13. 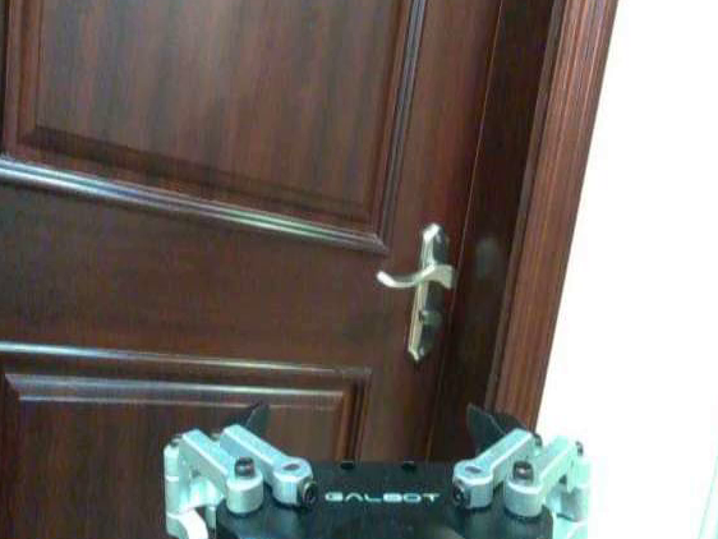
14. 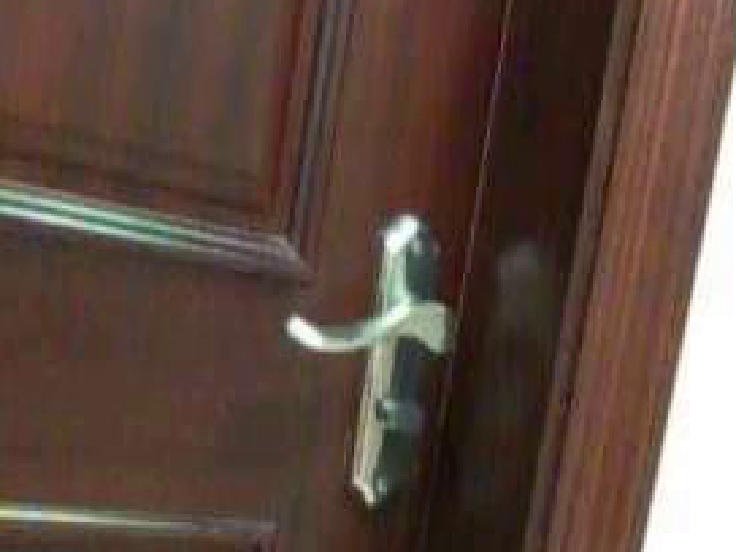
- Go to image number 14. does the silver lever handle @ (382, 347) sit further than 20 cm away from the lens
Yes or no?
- yes
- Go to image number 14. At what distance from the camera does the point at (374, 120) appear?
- 55.7 cm
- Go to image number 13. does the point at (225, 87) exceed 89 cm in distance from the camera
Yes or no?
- no
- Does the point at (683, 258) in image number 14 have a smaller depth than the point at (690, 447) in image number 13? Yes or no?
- yes
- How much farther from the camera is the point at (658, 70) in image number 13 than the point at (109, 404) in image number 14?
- 7.7 cm
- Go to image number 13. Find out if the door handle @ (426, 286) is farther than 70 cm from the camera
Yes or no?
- no
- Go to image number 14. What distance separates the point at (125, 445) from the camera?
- 49.7 cm
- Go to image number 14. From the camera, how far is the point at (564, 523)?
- 52.5 cm
